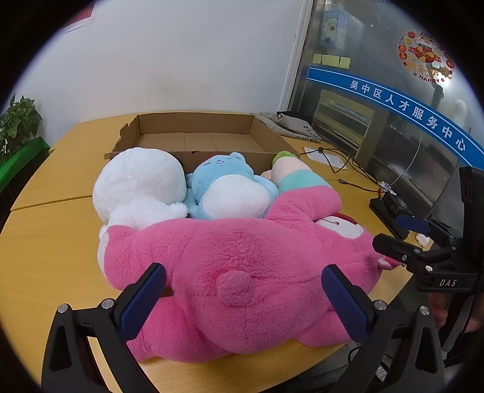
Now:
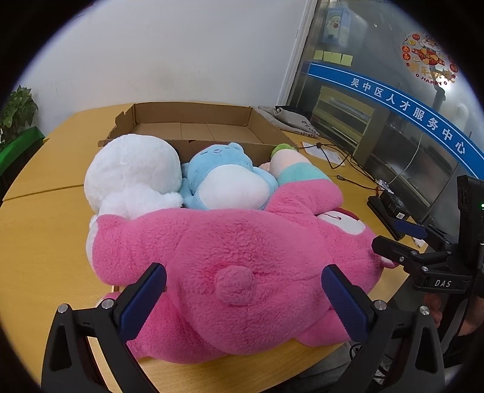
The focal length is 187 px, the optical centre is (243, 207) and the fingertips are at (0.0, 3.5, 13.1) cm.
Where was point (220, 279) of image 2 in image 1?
[221, 282]
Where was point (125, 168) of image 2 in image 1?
[132, 182]
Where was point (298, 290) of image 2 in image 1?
[295, 292]
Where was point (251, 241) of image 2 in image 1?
[249, 248]
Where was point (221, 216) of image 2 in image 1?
[223, 226]
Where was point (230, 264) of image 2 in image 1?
[230, 269]
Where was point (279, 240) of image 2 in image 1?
[277, 246]
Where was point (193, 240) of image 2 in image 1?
[197, 248]
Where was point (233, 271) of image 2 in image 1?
[232, 275]
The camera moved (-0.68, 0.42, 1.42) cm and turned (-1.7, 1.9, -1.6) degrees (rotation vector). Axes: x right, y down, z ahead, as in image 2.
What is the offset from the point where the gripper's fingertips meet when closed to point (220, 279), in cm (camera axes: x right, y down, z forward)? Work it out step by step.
Match in image 1: (221, 282)
Lens distortion: small
Corrected for the turn = (221, 282) rotated by (1.7, -1.9, 1.6) degrees = (213, 275)
Disparity in x = 213 - 220 = -7 px, too small to triangulate
Depth by eye ~ 11.5 cm
Right of the camera ~ -1.5 cm
Down from the camera ~ 4.7 cm
From the fingertips = (right, down, depth) - fingertips = (-1.5, 4.7, 11.5) - (0.0, 3.5, 13.1) = (-1.5, 1.2, -1.6) cm
Between the fingers? yes
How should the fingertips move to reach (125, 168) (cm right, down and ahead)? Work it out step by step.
Match in image 1: (132, 182)
Lens distortion: too large to triangulate
Depth by eye ~ 19.7 cm
Right of the camera ~ -14.8 cm
Down from the camera ~ -4.9 cm
From the fingertips = (right, down, depth) - fingertips = (-14.8, -4.9, 19.7) - (0.0, 3.5, 13.1) = (-14.8, -8.4, 6.6) cm
Between the fingers? no
